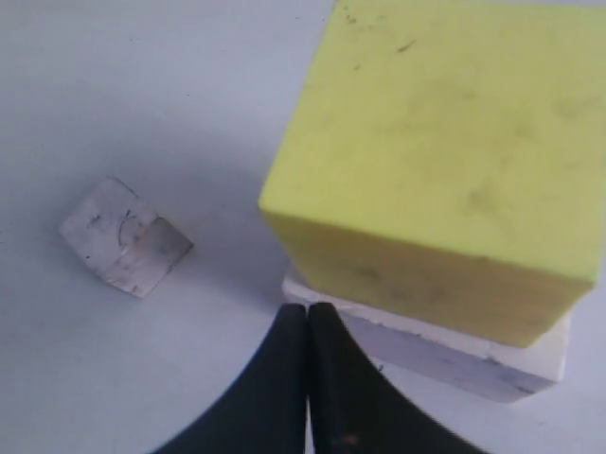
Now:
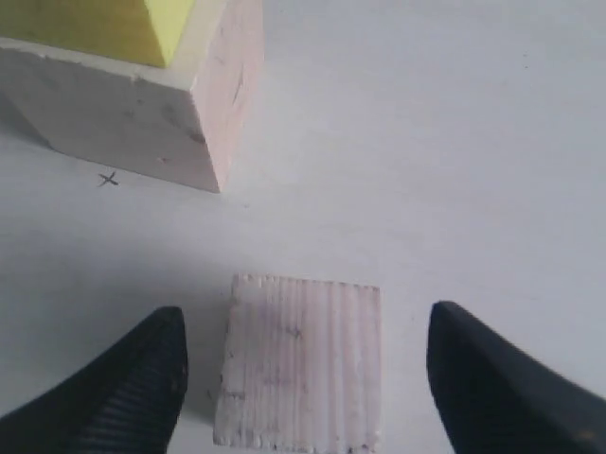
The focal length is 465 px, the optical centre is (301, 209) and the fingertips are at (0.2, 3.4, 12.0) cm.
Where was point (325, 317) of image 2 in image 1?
out of view
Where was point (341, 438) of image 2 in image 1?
out of view
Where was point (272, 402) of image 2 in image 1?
out of view
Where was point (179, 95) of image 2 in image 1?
[538, 379]
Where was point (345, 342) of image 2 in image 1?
out of view
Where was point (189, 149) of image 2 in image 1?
[505, 389]
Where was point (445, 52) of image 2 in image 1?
out of view
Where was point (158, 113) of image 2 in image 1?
[492, 374]
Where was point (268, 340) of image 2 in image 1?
out of view
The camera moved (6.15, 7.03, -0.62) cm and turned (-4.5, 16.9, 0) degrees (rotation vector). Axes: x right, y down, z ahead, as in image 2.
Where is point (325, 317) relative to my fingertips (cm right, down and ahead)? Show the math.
Match in image 1: out of view, so can't triangulate
Depth by eye ≈ 15.2 cm
Right of the camera = (x - centre x) * depth / focal length = (325 - 301) * 15.2 / 465 = 0.8 cm
Down from the camera = (y - centre y) * depth / focal length = (317 - 209) * 15.2 / 465 = 3.5 cm
Offset = (right, down, depth) - fingertips = (0.8, 3.5, 15.2) - (0.2, 3.4, 12.0) = (0.6, 0.1, 3.2) cm
Between the fingers? no
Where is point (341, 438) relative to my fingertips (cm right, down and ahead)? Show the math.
Match in image 1: out of view, so can't triangulate
Depth by eye ≈ 13.9 cm
Right of the camera = (x - centre x) * depth / focal length = (341 - 301) * 13.9 / 465 = 1.2 cm
Down from the camera = (y - centre y) * depth / focal length = (438 - 209) * 13.9 / 465 = 6.8 cm
Offset = (right, down, depth) - fingertips = (1.2, 6.8, 13.9) - (0.2, 3.4, 12.0) = (1.0, 3.4, 1.9) cm
Between the fingers? no
